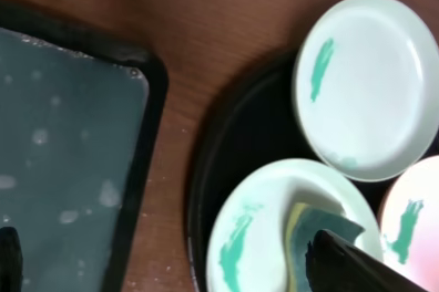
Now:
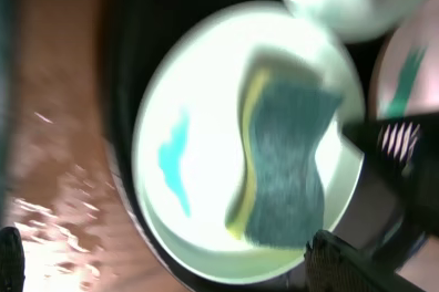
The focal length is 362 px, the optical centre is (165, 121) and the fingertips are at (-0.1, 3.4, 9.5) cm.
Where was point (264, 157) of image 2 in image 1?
[302, 267]
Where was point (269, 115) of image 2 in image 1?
[305, 233]
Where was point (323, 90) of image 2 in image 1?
[346, 218]
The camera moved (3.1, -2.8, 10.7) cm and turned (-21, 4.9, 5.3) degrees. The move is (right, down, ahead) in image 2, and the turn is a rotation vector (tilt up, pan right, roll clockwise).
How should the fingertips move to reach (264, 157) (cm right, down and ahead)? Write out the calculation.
Same point in image 1: (302, 267)
Lens distortion: too large to triangulate
Depth ~ 24.5 cm
Right of the camera = (x - centre x) * depth / focal length = (264 - 165) * 24.5 / 362 = 6.7 cm
Down from the camera = (y - centre y) * depth / focal length = (157 - 121) * 24.5 / 362 = 2.4 cm
Offset = (right, down, depth) - fingertips = (6.7, 2.4, 24.5) - (-0.1, 3.4, 9.5) = (6.8, -1.0, 15.0) cm
Between the fingers? no
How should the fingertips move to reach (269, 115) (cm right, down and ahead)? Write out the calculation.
Same point in image 1: (305, 233)
Lens distortion: small, but the shift is too small to rely on once the turn is undone
Depth ~ 24.1 cm
Right of the camera = (x - centre x) * depth / focal length = (269 - 165) * 24.1 / 362 = 6.9 cm
Down from the camera = (y - centre y) * depth / focal length = (115 - 121) * 24.1 / 362 = -0.4 cm
Offset = (right, down, depth) - fingertips = (6.9, -0.4, 24.1) - (-0.1, 3.4, 9.5) = (7.0, -3.8, 14.6) cm
Between the fingers? no
